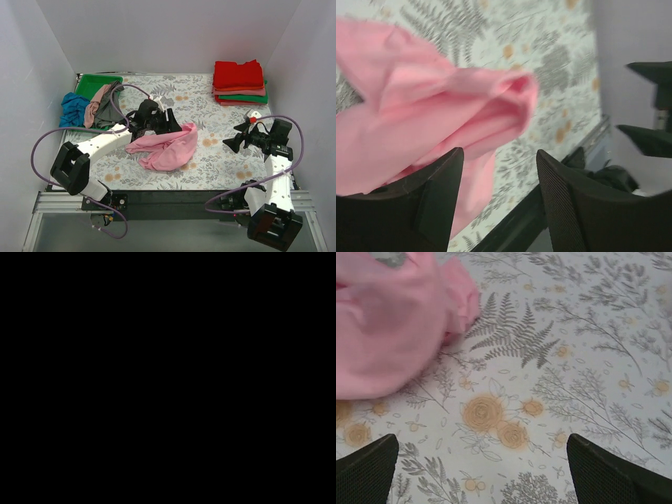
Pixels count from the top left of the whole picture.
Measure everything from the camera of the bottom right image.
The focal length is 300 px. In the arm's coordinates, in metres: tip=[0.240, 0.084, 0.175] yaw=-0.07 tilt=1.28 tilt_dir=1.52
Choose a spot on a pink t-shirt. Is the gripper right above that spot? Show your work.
Pink t-shirt: at (364, 323)
Where the gripper would land: (492, 486)
Offset right in the picture ~ -0.117 m
Offset up in the picture ~ 0.136 m
Picture right, in the arm's axes = (cos(yaw), sin(yaw)) = (cos(-0.07), sin(-0.07)) = (0.998, -0.070)
Picture up, in the arm's axes = (-sin(yaw), cos(yaw)) = (0.070, 0.998)
Move = offset right * picture right + offset up * picture up = -0.117 * (0.998, -0.070) + 0.136 * (0.070, 0.998) = (-0.107, 0.144) m
Target = tip + move = (0.240, 0.084) + (-0.107, 0.144) = (0.133, 0.228) m
Distance to move = sqrt((-0.107)**2 + 0.144**2) = 0.179 m
Lined up (within 0.02 m)? 0.179 >= 0.02, so no
